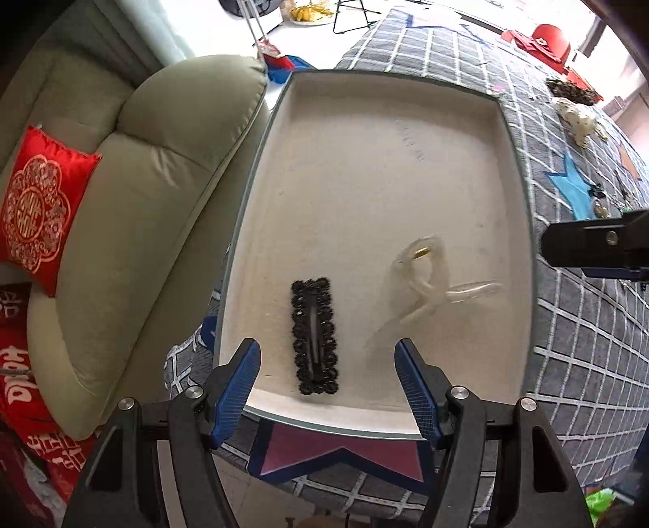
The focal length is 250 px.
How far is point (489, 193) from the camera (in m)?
0.173
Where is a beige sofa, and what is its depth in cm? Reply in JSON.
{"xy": [134, 211], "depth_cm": 32.0}
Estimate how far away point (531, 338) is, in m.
0.124
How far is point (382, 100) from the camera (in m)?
0.195
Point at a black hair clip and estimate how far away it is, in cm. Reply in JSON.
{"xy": [314, 337], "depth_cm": 16.3}
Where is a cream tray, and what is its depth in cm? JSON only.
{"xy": [466, 101], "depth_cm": 17.5}
